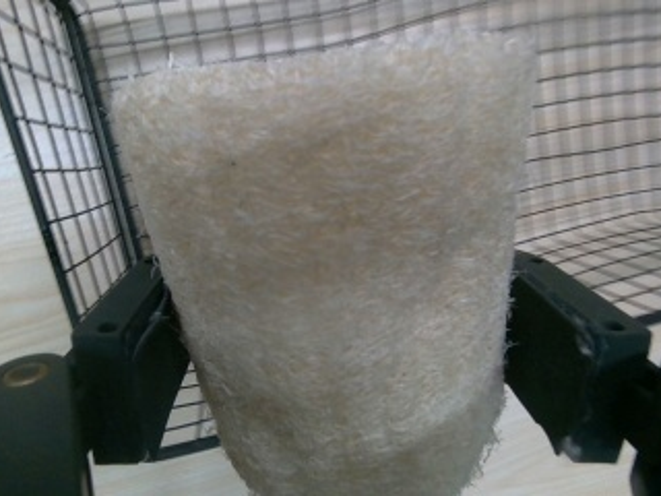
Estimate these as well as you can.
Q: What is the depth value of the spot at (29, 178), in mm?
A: 103 millimetres
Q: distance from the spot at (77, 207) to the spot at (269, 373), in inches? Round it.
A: 6 inches
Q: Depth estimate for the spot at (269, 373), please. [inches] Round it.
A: 3 inches
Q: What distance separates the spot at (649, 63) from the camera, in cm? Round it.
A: 24 centimetres
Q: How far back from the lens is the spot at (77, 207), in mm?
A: 181 millimetres
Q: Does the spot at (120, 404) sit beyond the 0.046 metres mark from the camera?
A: Yep
